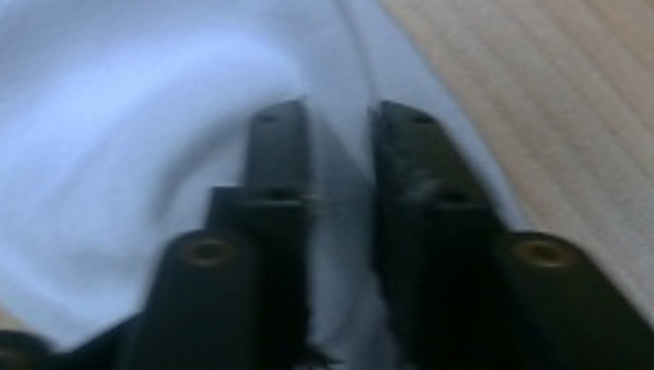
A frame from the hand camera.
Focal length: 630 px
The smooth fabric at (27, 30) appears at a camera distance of 0.093 m.
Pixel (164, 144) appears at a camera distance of 0.094 m.
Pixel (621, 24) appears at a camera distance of 0.122 m.
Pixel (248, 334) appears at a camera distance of 0.061 m.
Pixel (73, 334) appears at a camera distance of 0.092 m.
